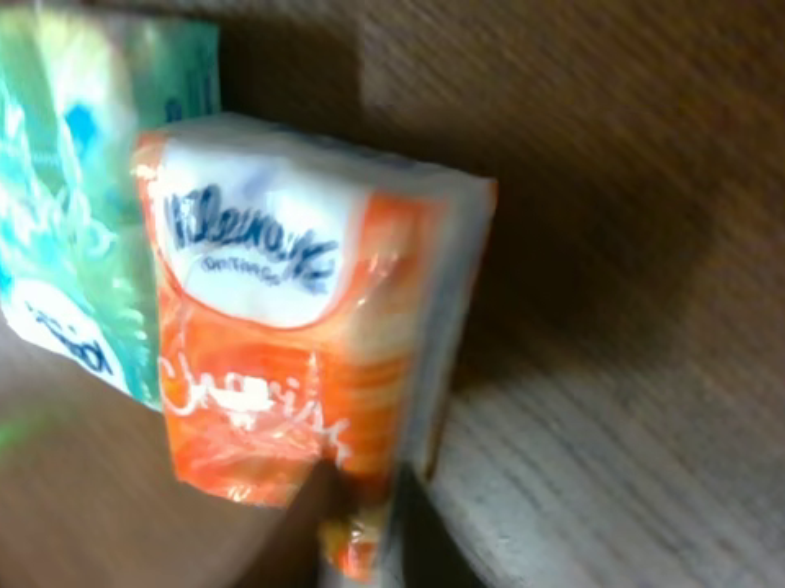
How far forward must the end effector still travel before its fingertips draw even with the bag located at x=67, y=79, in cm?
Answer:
~2.3 cm
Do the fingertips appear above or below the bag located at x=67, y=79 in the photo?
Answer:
below
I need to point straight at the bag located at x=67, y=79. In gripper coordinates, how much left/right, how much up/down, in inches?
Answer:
left: 1.9 in, up: 2.6 in
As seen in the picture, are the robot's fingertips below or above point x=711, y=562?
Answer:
above
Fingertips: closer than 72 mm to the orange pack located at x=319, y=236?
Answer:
yes
